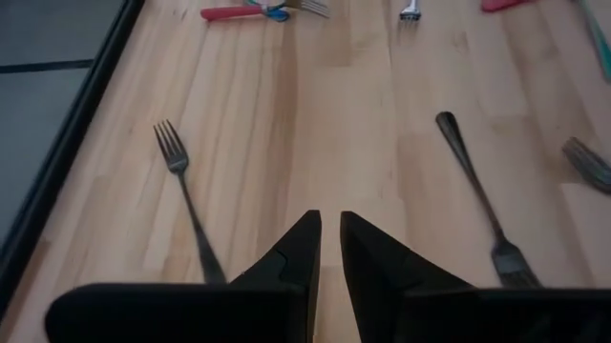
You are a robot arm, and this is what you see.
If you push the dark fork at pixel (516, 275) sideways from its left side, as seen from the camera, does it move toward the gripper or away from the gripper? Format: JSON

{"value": "away from the gripper"}

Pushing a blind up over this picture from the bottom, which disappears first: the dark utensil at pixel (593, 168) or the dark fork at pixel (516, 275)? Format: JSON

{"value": "the dark fork"}

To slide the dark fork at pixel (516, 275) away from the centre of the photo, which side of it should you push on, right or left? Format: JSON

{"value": "left"}

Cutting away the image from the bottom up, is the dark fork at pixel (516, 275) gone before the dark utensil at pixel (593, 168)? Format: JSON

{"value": "yes"}

